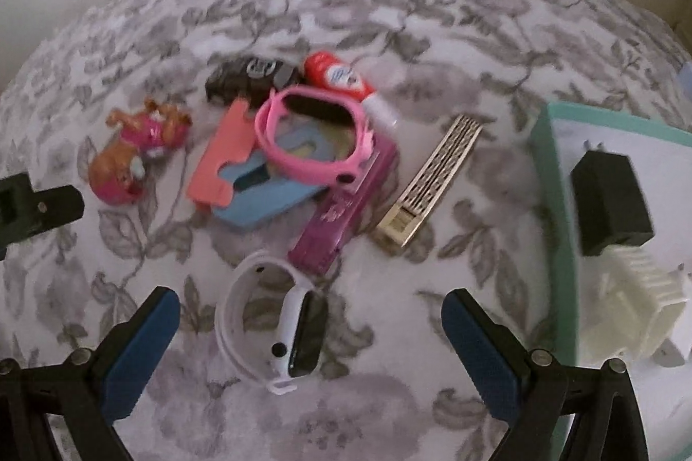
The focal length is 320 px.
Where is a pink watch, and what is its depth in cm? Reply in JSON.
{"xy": [301, 99], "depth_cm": 16.3}
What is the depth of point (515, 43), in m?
0.189
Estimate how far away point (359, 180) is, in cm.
15.4
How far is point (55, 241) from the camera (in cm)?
19.2
